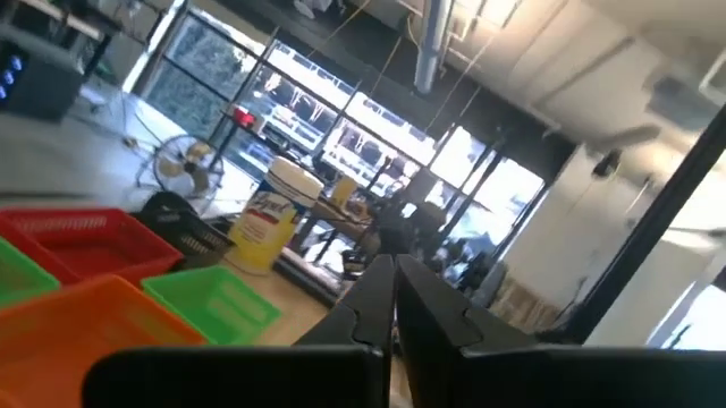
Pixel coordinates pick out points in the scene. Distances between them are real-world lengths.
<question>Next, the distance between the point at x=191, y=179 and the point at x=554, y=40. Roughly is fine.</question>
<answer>3.5 m.</answer>
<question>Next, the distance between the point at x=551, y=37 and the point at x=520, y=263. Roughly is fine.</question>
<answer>2.6 m.</answer>
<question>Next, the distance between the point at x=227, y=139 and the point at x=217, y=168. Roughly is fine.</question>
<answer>1.3 m.</answer>
